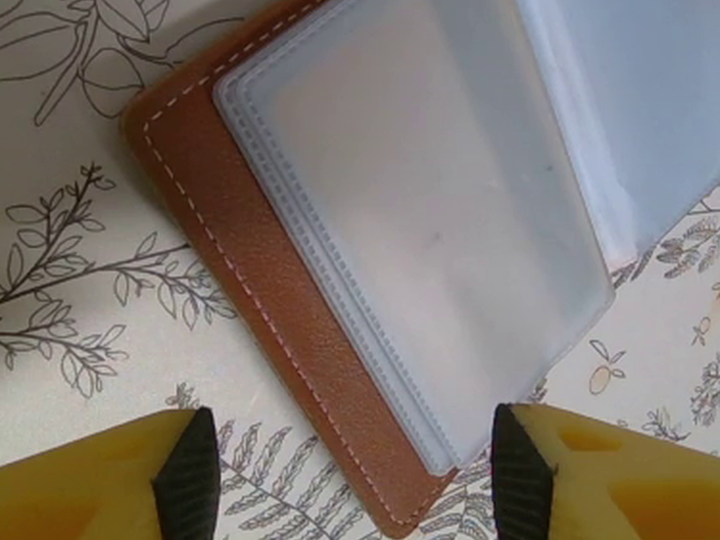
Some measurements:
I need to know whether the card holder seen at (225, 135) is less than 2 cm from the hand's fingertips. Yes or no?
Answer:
No.
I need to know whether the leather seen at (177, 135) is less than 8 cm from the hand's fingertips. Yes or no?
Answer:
Yes.
